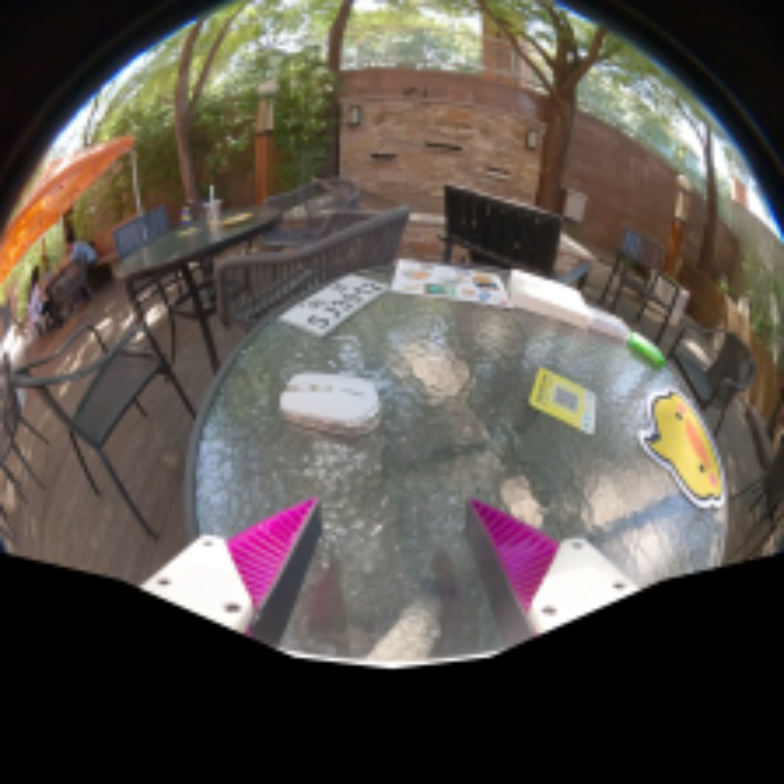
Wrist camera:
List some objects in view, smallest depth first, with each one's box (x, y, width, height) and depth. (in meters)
- white computer mouse: [280, 374, 102, 56]; 0.278 m
- yellow card: [528, 368, 67, 66]; 0.331 m
- white number sign: [280, 276, 108, 60]; 0.442 m
- white box: [511, 270, 81, 59]; 0.465 m
- black metal chair: [441, 186, 151, 101]; 0.925 m
- clear plastic cup: [203, 200, 17, 24]; 0.937 m
- black metal chair: [259, 178, 101, 70]; 1.929 m

